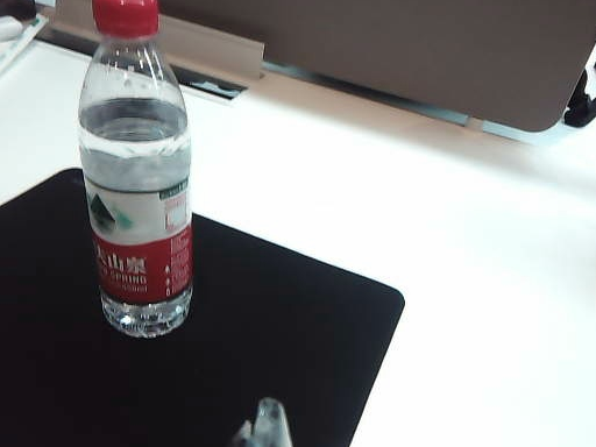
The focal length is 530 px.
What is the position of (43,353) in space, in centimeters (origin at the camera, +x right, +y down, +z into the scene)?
(-17.1, 8.7, 35.7)

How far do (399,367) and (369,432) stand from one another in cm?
6.3

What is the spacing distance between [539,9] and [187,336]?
0.56 metres

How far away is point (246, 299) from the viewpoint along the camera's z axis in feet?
1.39

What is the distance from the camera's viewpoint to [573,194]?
2.107 feet

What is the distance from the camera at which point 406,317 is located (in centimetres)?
43.6

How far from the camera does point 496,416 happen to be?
14.52 inches

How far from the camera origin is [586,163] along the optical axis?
0.72 m

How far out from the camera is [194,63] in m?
0.81

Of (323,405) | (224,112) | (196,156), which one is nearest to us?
(323,405)

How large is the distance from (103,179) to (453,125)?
0.58 m

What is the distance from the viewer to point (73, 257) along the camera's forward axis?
0.43m

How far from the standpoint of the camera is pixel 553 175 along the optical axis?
0.68m

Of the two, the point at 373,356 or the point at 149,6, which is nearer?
the point at 149,6

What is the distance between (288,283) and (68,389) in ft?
0.60

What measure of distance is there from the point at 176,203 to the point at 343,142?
38.4 cm

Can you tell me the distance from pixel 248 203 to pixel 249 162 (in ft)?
0.27

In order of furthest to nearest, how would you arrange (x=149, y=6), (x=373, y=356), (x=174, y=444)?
(x=373, y=356) > (x=174, y=444) > (x=149, y=6)

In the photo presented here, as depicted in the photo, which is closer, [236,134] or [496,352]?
[496,352]

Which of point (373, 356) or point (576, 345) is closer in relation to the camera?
point (373, 356)

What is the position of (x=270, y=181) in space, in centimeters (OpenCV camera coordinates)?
(-3.0, -4.6, 57.6)

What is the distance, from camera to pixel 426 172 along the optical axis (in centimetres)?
63.8

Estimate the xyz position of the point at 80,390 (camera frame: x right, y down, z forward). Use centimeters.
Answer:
(-13.8, 10.6, 33.7)
